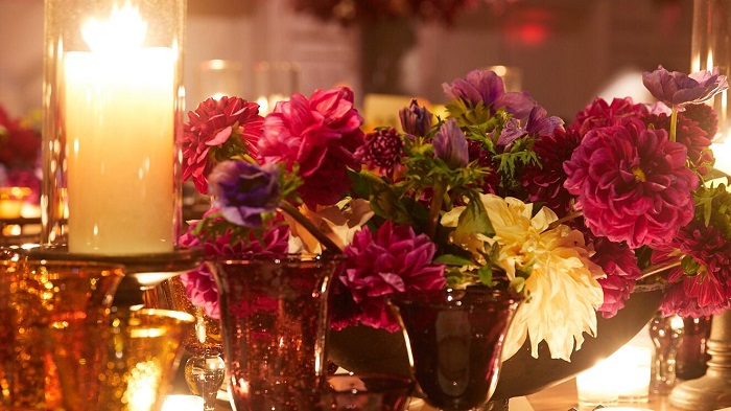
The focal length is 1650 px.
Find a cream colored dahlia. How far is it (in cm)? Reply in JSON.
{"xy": [544, 276], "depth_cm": 116.3}
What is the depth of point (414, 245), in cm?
111.2
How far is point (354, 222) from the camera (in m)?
1.176
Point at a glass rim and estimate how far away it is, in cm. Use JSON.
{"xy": [278, 257], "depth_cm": 110.1}
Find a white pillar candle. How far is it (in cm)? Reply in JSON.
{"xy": [119, 145], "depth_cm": 107.4}
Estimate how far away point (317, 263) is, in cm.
108.7
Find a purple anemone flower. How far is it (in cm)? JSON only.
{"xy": [490, 93], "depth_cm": 127.3}
